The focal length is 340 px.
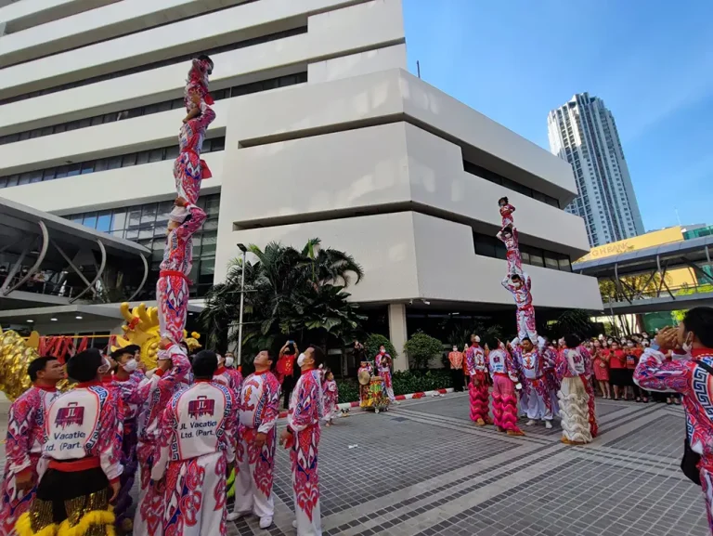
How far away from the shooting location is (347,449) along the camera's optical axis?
5844 mm

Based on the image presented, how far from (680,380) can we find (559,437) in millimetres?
5043

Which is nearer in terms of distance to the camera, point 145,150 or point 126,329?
point 126,329

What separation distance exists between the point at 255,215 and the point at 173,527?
1498 centimetres

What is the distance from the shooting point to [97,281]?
18500 mm

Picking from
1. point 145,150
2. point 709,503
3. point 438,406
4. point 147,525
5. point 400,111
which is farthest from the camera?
point 145,150

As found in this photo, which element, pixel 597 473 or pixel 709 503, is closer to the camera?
pixel 709 503

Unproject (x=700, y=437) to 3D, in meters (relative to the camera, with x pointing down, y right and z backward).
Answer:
(1.00, 2.03, -1.99)

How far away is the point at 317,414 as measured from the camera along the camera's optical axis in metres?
3.35

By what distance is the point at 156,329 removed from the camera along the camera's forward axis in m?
5.61

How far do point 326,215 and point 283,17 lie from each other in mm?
14870

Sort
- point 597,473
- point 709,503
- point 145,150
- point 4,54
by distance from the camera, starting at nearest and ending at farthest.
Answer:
1. point 709,503
2. point 597,473
3. point 145,150
4. point 4,54

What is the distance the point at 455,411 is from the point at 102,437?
843 centimetres

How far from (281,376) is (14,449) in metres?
2.92

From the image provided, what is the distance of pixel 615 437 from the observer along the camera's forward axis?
6012 millimetres

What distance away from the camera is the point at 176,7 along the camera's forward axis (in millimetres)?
23969

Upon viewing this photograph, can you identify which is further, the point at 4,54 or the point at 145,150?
the point at 4,54

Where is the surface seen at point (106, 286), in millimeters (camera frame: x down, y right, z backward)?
(996, -13420, -18078)

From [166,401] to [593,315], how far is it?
27004mm

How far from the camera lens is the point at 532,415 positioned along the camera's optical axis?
7.37m

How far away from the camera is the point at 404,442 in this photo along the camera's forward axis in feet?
20.1

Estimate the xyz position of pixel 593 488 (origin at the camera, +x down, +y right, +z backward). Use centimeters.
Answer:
(257, 277, -394)

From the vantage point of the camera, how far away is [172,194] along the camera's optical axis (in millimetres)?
19359
